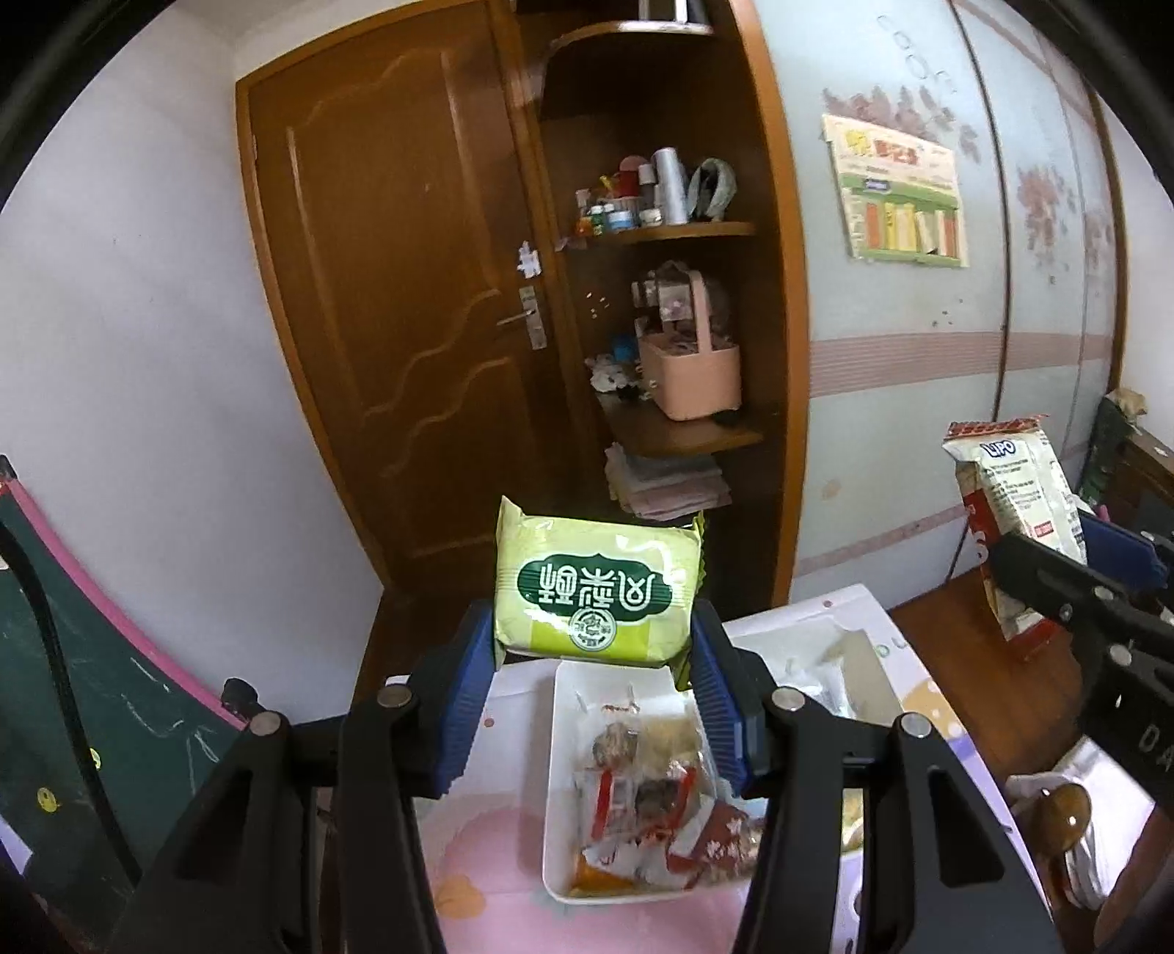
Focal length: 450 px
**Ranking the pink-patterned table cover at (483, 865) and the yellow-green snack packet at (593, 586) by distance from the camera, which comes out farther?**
pink-patterned table cover

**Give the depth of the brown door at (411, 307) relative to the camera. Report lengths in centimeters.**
117.6

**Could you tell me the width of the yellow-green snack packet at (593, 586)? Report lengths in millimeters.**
35

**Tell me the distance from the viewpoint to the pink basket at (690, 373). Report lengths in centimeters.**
89.1

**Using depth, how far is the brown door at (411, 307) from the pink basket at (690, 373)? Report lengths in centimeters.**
83.7

